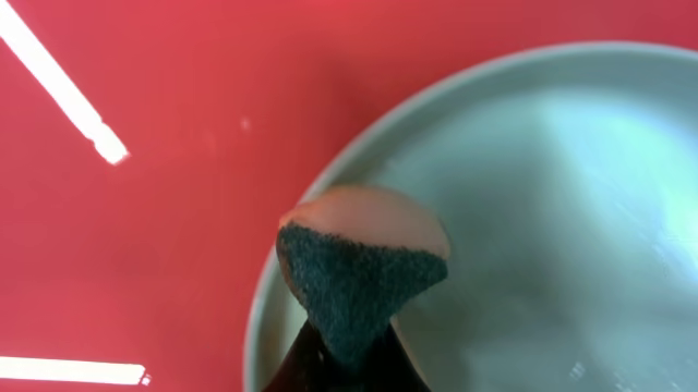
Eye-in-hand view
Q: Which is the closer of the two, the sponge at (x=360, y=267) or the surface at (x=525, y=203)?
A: sponge at (x=360, y=267)
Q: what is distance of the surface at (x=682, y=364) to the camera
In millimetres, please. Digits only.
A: 120
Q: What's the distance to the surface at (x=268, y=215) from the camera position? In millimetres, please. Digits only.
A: 113
